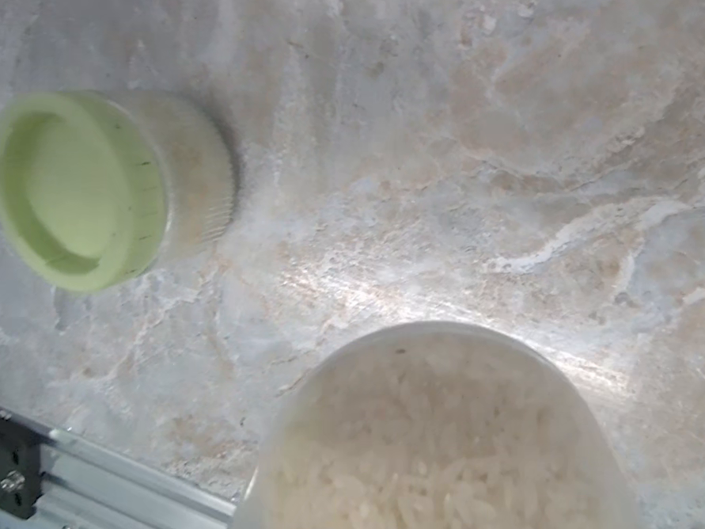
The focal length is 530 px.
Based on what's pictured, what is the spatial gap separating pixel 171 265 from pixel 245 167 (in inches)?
3.11

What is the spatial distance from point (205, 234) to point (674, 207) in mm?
225

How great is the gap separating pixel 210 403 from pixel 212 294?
0.068 meters

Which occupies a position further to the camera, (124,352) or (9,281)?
(9,281)

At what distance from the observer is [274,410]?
0.332 metres

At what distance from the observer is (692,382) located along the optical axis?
22.4 cm

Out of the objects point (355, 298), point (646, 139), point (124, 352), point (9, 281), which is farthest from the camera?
point (9, 281)

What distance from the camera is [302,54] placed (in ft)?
0.878

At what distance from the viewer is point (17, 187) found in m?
0.268

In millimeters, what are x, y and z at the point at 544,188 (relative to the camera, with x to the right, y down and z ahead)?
(88, -33, 232)

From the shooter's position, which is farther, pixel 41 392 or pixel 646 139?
pixel 41 392

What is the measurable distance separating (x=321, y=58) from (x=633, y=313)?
18.7 cm

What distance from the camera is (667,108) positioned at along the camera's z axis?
20.2cm

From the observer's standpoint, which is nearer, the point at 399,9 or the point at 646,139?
the point at 646,139

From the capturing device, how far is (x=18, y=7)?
334 mm

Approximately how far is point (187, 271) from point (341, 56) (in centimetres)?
15.0

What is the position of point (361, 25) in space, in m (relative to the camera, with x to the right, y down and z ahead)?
(0.006, -0.103, 0.251)

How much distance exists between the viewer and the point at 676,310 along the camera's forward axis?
0.719 feet

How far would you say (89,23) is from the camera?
1.038 feet

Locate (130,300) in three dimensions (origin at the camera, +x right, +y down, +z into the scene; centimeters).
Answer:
(-13.0, 2.0, 35.7)

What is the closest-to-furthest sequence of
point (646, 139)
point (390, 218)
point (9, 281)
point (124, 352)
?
point (646, 139) → point (390, 218) → point (124, 352) → point (9, 281)

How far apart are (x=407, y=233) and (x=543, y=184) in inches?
2.81

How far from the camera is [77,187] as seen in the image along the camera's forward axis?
254mm
